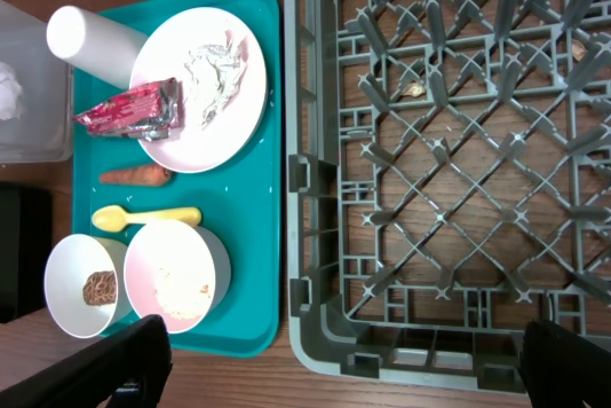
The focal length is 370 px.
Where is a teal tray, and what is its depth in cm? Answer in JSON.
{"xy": [235, 191], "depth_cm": 41.6}
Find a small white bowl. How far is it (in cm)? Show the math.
Position in the image: (85, 255)
Endpoints: (82, 235), (90, 336)
Span in the image = sqrt((90 - 82)^2 + (336 - 235)^2) = 101 px
Actual span: about 11.9 cm
Distance from the camera = focal length * actual span / span in the image = 370 * 11.9 / 101 = 43.6 cm
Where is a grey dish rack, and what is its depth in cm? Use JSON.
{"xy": [458, 41], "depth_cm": 33.0}
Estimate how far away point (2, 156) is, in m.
0.522
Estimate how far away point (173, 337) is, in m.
0.433
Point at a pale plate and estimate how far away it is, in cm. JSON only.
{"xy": [199, 148], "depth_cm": 41.9}
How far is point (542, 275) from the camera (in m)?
0.313
